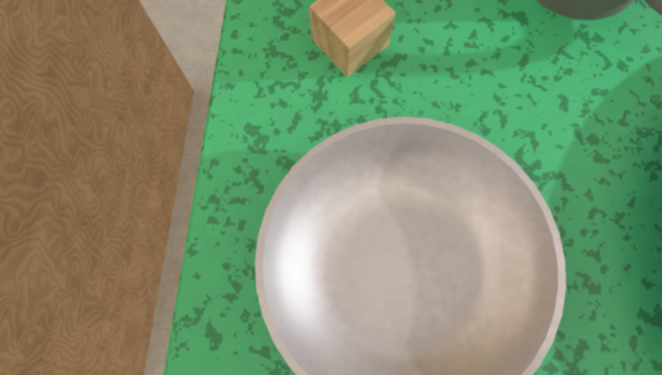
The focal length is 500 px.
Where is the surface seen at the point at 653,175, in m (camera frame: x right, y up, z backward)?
(0.151, 0.006, -0.235)

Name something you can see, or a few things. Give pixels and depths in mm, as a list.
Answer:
- bowl [410, 256]: 222 mm

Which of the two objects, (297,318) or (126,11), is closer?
(297,318)

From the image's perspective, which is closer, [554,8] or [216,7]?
[554,8]

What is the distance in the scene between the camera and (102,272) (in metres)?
0.814

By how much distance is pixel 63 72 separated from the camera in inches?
25.74

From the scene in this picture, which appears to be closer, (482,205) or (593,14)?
(482,205)

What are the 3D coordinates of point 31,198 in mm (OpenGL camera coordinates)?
(-363, -13, -611)

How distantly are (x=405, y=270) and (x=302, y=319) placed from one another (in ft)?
0.162

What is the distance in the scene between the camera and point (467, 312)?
0.216 meters

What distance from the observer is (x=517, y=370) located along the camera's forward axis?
0.192 m

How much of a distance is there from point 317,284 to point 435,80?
0.376 feet

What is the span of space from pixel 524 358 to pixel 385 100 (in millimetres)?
129

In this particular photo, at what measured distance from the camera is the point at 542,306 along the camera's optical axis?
200 millimetres

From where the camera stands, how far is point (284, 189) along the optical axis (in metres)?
0.208

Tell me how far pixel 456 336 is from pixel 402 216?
56 millimetres

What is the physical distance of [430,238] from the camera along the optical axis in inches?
8.81

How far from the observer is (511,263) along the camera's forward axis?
0.215m
